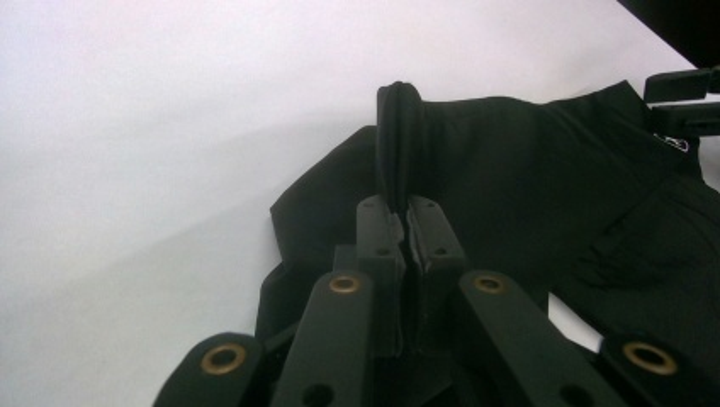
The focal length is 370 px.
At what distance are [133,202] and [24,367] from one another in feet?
0.199

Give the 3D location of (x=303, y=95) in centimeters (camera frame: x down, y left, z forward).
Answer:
(-5.9, 3.1, 19.9)

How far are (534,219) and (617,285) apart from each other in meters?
0.057

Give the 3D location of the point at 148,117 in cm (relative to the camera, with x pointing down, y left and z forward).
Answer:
(-3.9, 9.5, 16.4)

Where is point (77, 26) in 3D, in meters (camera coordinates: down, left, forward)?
(-0.086, 0.137, 0.177)

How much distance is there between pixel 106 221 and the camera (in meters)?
0.137

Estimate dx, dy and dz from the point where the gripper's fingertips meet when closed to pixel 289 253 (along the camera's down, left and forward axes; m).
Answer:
(0.012, 0.037, 0.027)

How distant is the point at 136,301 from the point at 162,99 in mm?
95

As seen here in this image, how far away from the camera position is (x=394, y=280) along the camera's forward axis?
0.080m

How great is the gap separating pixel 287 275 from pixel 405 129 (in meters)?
0.073

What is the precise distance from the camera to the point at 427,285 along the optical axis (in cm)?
7.9

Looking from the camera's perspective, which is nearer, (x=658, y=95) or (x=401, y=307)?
(x=401, y=307)

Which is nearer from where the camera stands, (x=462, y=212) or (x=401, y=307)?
(x=401, y=307)

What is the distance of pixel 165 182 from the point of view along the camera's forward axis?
151mm

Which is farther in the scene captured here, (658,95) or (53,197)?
(658,95)

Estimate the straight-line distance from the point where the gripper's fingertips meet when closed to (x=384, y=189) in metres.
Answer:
0.020

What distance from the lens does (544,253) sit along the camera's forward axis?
0.195 metres

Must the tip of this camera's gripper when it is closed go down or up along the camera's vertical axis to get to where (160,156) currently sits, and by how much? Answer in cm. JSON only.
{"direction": "up", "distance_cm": 2.7}

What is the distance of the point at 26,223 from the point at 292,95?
124 mm

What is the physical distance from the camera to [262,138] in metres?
0.177

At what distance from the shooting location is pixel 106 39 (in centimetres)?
17.8

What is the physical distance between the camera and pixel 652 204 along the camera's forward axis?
0.239m

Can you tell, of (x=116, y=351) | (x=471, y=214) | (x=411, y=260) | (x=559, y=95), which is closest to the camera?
(x=411, y=260)

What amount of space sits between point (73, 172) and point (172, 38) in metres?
0.090

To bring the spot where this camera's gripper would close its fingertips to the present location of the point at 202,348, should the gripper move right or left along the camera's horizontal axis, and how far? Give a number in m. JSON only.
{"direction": "left", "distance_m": 0.035}

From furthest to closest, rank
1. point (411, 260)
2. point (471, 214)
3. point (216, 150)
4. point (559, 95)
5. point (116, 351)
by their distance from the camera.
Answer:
point (559, 95) → point (471, 214) → point (216, 150) → point (116, 351) → point (411, 260)

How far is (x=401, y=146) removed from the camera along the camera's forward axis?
14.4 cm
